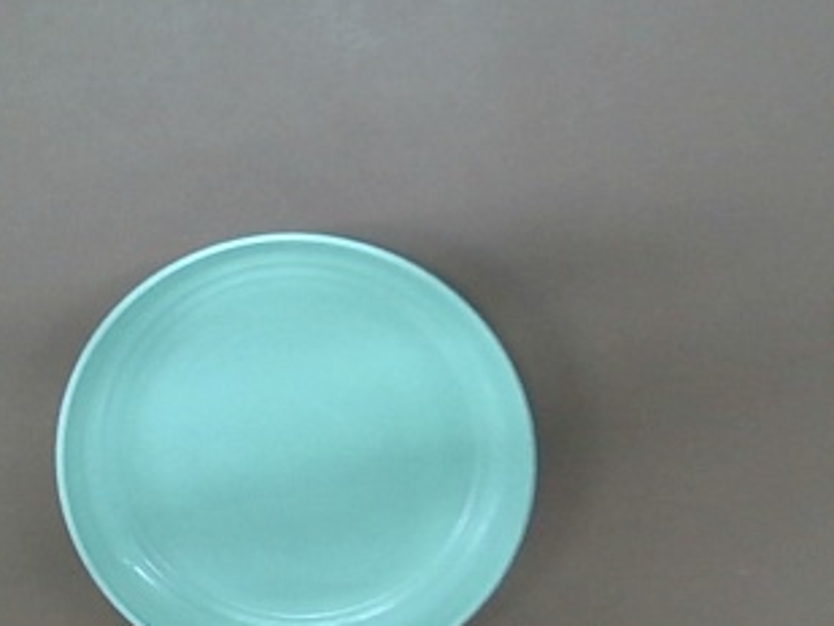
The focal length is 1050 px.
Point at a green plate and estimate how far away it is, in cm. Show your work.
Location: (300, 446)
Endpoints: (58, 460), (535, 460)
Span in pixels = 535 - 58 = 477 px
True span: about 19.7 cm
Distance from the camera = focal length * true span / span in pixels = 1050 * 19.7 / 477 = 43.4 cm
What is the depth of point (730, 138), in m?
0.425
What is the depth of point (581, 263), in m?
0.437
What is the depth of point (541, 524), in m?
0.468
